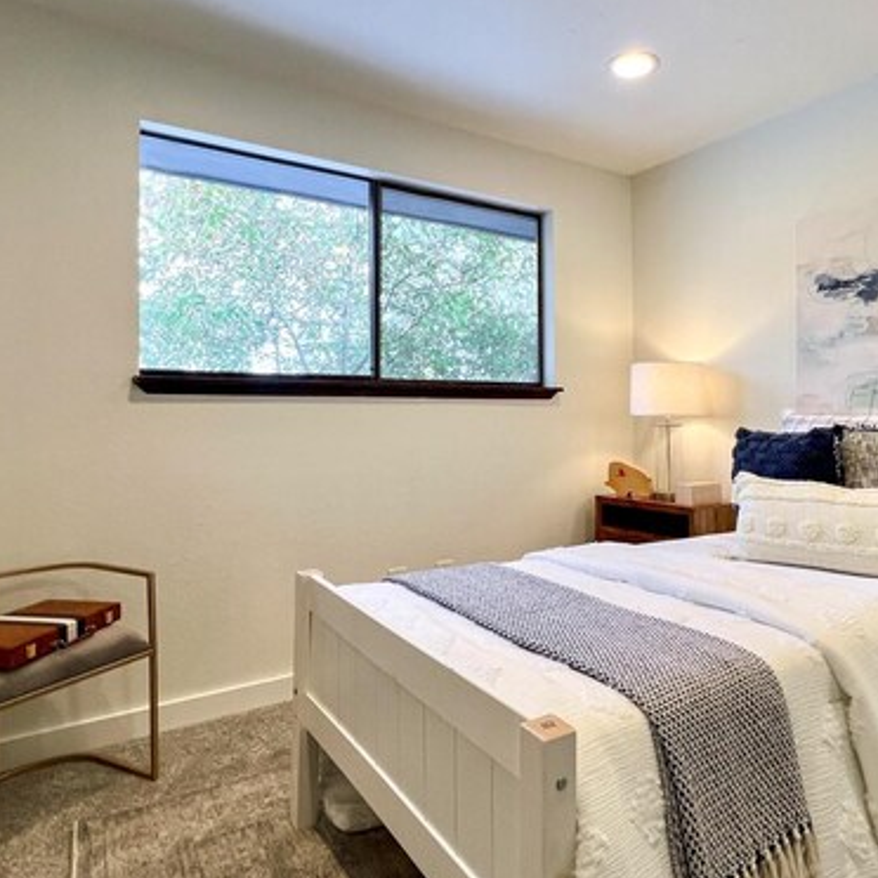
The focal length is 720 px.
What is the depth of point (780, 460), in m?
2.369
